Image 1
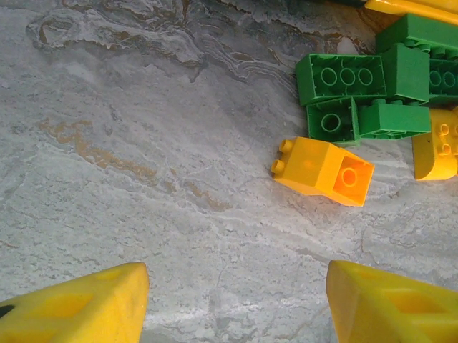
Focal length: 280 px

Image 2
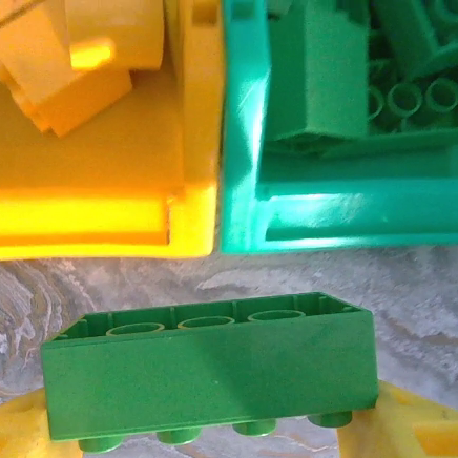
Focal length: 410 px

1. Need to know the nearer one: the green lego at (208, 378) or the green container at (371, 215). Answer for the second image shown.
the green lego
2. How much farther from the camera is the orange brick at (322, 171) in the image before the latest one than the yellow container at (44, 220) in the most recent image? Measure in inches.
1.8 inches
